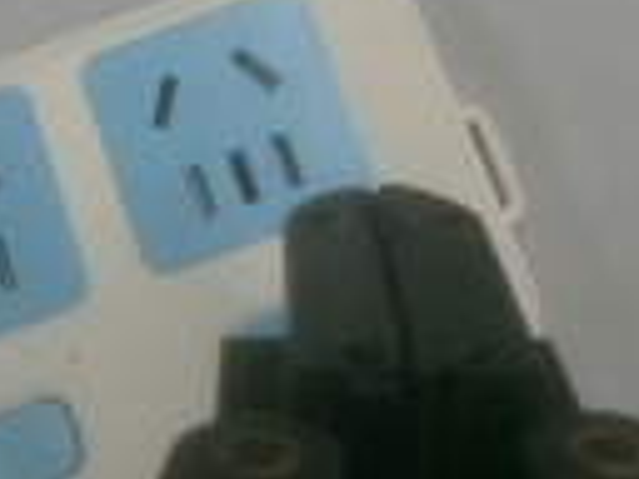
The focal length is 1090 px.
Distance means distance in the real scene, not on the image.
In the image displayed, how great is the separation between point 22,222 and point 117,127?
0.019 metres

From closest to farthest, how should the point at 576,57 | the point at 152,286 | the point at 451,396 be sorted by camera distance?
1. the point at 451,396
2. the point at 152,286
3. the point at 576,57

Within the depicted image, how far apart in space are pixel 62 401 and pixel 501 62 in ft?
0.301

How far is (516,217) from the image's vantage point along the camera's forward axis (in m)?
0.177

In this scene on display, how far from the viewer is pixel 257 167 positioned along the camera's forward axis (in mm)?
151

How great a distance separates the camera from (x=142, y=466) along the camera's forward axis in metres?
0.145

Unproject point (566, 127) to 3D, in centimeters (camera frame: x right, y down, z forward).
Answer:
(4.1, -1.9, 18.2)

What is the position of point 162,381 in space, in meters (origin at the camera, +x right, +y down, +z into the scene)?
(-0.021, 0.019, 0.146)

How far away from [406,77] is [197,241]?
37mm

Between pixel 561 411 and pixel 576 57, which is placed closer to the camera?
pixel 561 411

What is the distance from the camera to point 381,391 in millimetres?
79

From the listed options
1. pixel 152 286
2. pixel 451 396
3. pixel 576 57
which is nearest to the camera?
pixel 451 396

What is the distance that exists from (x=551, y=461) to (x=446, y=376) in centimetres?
1.1

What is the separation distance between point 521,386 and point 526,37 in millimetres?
116

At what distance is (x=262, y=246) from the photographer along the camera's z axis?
0.149 m

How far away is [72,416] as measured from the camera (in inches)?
5.74

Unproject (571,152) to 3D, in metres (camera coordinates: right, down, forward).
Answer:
(0.042, -0.015, 0.182)

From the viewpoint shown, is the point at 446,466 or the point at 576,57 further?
the point at 576,57

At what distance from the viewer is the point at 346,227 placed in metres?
0.103

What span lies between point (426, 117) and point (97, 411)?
0.061 meters

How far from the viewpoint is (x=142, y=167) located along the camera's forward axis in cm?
15.1

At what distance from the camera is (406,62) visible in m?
0.154
